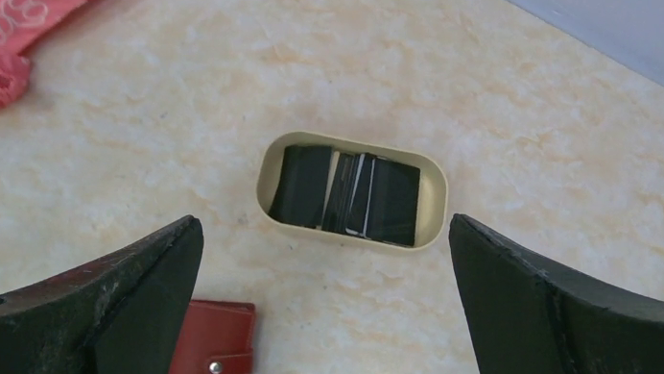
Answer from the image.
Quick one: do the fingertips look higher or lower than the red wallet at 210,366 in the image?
Higher
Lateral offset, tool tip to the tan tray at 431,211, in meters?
Right by 0.105 meters
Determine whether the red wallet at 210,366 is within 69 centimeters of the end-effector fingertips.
Yes
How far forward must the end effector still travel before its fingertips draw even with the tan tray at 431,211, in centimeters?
16.8 centimeters
